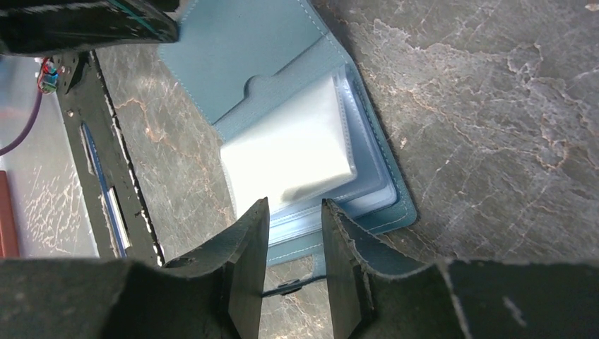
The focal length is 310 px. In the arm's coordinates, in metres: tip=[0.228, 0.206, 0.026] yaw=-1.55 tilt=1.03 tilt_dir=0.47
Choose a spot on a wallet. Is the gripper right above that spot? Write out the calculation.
Wallet: at (256, 49)
Where the gripper would land: (302, 203)
Error right in the picture ≈ -0.029 m
Error up in the picture ≈ 0.084 m
Picture right, in the arm's axes = (cos(yaw), sin(yaw)) = (cos(-1.55), sin(-1.55)) = (0.021, -1.000)
Picture up, in the arm's axes = (-sin(yaw), cos(yaw)) = (1.000, 0.021)
Move = error right × picture right + error up × picture up = -0.029 × (0.021, -1.000) + 0.084 × (1.000, 0.021) = (0.083, 0.031) m
New position = tip + move = (0.228, 0.206) + (0.083, 0.031) = (0.311, 0.237) m
Length of the move = √(0.083² + 0.031²) = 0.089 m
Lined up (within 0.02 m)? 0.089 ≥ 0.02, so no
